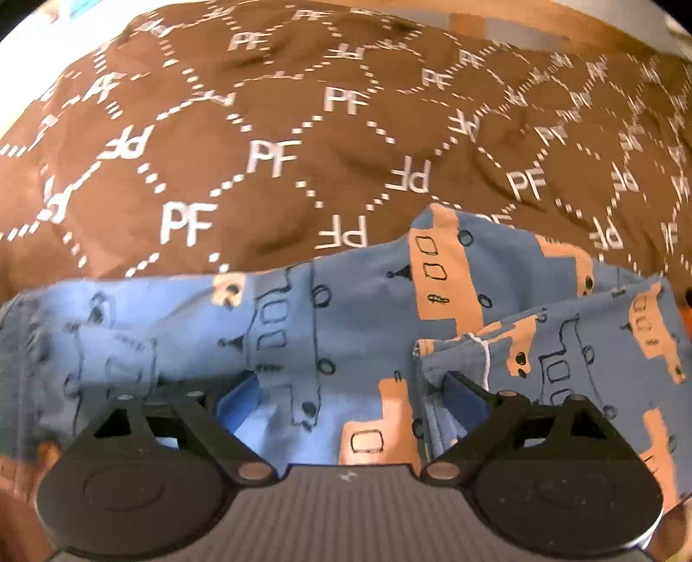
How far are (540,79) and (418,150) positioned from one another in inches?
10.38

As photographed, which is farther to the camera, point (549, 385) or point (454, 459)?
point (549, 385)

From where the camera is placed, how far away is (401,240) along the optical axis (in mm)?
185

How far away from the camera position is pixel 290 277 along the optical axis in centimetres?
16.3

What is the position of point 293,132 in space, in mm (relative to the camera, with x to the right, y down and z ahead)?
(-39, -114, 196)

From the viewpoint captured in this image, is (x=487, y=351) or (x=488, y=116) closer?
(x=487, y=351)

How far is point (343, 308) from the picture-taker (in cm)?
16.5

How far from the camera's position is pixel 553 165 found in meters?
0.21

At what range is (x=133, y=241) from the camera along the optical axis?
0.16 meters

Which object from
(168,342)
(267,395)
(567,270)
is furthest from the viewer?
(567,270)

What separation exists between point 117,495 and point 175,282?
0.379 ft

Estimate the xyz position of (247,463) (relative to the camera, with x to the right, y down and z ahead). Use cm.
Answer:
(-2.2, 3.6, 6.1)

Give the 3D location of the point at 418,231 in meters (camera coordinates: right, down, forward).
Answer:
(0.042, -0.041, 0.188)

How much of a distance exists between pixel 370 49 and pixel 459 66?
0.357 feet

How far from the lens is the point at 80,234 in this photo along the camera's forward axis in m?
0.14

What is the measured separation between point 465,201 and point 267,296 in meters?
0.16

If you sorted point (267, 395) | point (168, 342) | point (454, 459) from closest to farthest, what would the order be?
1. point (454, 459)
2. point (168, 342)
3. point (267, 395)

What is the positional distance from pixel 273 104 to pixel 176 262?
0.13 m

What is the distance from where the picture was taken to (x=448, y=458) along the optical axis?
0.209ft

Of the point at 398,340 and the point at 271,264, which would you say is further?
the point at 271,264

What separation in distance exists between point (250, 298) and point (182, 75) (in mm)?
197

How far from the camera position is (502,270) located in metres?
0.18

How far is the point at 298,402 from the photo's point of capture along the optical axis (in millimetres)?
153
